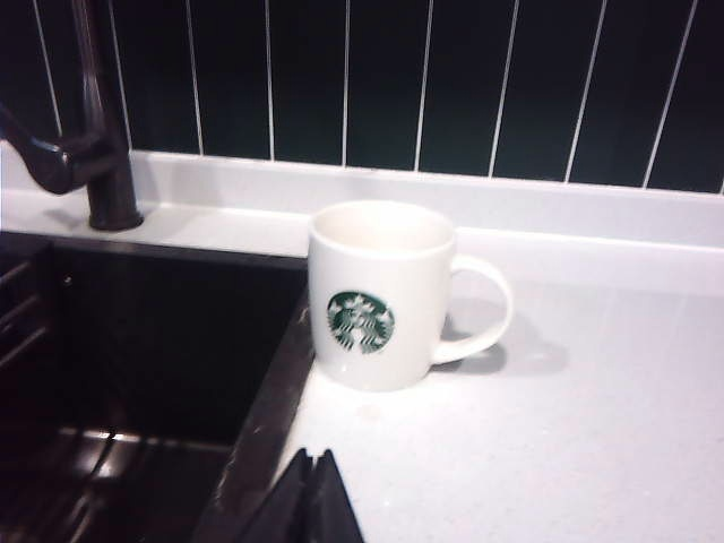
How much jaw opening does the mug at (384, 294) require?
The real-world width of the mug at (384, 294) is close to 116 mm.
depth from camera for the mug at (384, 294)
The mug at (384, 294) has a depth from the camera of 271 mm.
